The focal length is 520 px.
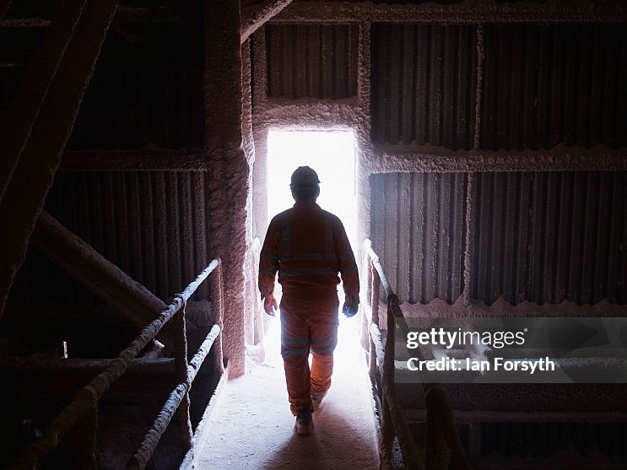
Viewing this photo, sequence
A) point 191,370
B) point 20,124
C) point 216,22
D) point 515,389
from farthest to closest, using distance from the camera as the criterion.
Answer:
point 515,389 > point 216,22 > point 191,370 > point 20,124

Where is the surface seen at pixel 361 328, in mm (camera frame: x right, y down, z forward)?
(575, 1124, 6228)

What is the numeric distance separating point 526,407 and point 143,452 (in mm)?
5228

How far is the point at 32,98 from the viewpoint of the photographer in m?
2.82

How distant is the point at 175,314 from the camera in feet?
11.9

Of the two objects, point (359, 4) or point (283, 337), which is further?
point (359, 4)

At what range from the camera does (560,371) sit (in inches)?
259

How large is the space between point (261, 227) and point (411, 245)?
6.65 ft

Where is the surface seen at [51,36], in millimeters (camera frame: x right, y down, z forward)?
(-1483, -1118, 2984)

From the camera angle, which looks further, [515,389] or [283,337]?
[515,389]

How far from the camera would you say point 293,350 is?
4228 millimetres

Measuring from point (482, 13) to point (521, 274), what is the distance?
3.41m

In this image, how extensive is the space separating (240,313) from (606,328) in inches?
208

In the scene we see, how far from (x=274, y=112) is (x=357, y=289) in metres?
3.24

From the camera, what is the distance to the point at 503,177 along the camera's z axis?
6.98 m

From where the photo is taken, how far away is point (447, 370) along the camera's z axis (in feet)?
20.8

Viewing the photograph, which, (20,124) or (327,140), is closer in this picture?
(20,124)

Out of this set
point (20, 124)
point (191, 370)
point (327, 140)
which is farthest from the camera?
point (327, 140)

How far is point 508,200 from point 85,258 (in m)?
5.28

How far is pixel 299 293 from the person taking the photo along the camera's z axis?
13.8 feet

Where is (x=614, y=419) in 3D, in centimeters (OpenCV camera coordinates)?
(374, 230, 644)

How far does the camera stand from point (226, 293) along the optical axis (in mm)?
5389

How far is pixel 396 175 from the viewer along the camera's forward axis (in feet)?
22.6
